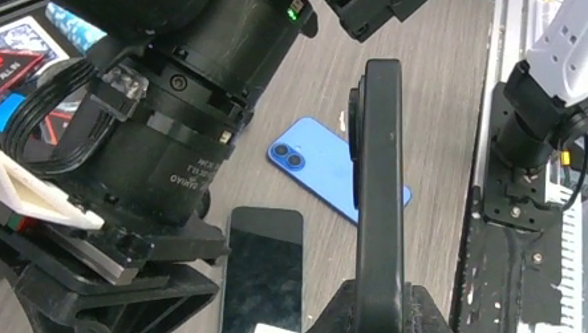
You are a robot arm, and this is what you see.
how far away is the point at (136, 0) from the camera in this shot
7.4 in
Camera-to-point at (36, 174) range?
8.3 in
depth from camera for the point at (458, 157)
25.0 in
How much distance lies between the point at (458, 157) and the point at (365, 292), point to point?
22.7 in
